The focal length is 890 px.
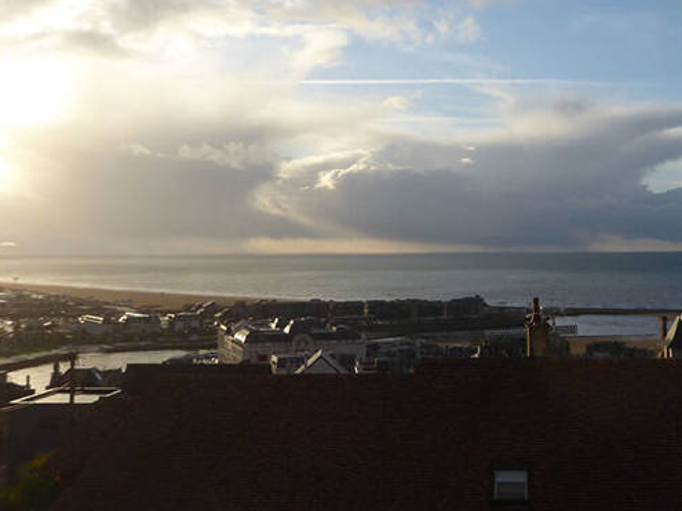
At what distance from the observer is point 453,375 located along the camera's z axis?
20.2 metres

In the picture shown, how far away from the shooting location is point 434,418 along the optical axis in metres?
19.4

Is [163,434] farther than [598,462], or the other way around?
[163,434]

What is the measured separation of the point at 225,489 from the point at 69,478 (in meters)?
6.42

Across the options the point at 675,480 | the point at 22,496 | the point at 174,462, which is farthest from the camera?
the point at 22,496

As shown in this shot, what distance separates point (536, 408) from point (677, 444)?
2.82 meters

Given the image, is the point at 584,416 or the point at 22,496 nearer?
the point at 584,416

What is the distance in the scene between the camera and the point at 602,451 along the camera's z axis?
1719 cm

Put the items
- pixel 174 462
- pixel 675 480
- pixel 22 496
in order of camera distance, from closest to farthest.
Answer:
pixel 675 480, pixel 174 462, pixel 22 496

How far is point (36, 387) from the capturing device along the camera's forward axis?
76416 mm

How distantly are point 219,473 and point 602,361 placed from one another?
27.3 feet

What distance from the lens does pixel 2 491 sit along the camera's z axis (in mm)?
34458

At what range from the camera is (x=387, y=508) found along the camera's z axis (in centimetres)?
1774

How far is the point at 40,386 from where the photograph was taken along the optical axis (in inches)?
3145

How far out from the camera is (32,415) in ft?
150

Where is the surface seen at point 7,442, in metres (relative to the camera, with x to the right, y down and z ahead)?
(-16.02, 8.99, 46.19)

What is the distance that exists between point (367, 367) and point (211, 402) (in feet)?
146

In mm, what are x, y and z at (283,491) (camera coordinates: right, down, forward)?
(-1085, 4655, 18400)

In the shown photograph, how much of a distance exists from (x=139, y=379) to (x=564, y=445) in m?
10.6

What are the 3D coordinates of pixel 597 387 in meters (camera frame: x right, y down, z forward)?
(5.41, 2.79, 18.55)

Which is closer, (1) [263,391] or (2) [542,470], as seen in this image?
(2) [542,470]

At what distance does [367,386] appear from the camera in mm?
20564

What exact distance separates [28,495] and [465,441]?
18.7m
